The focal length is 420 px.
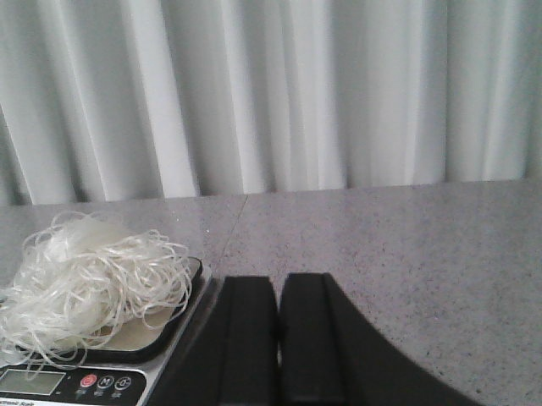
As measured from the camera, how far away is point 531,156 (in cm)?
67.3

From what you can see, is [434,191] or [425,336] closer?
[425,336]

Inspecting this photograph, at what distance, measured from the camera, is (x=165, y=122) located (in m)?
0.707

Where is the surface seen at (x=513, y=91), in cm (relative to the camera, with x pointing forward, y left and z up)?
(62.5, -36.4, 15.1)

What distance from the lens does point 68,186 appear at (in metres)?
0.784

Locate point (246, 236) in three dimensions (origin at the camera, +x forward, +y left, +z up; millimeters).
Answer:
(578, 30, -60)

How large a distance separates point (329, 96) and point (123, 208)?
393 mm

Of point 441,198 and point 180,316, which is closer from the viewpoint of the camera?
point 180,316

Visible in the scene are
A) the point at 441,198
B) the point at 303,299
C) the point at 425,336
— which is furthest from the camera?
the point at 441,198

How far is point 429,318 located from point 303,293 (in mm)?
336

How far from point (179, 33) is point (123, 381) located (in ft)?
1.724

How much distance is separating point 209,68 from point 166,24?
0.298ft

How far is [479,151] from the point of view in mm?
678

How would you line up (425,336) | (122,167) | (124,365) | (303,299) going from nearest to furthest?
(303,299)
(124,365)
(425,336)
(122,167)

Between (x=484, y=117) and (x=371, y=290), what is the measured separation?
1.267 feet

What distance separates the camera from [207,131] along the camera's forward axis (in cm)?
73.2

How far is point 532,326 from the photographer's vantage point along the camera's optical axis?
0.366 metres

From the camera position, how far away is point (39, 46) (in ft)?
2.311

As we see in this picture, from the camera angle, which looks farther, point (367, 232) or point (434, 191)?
point (434, 191)

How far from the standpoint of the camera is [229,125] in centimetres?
72.1

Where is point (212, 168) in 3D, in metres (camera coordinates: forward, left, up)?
(0.755, 0.102, 0.044)

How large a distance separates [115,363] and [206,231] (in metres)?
0.279

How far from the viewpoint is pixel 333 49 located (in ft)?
2.077
